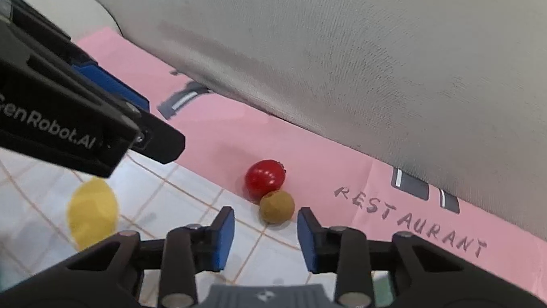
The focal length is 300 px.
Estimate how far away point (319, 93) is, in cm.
31.6
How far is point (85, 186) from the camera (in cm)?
22.9
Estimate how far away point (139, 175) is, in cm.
25.3
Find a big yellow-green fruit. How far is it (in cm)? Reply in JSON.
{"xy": [276, 204], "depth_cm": 23.0}
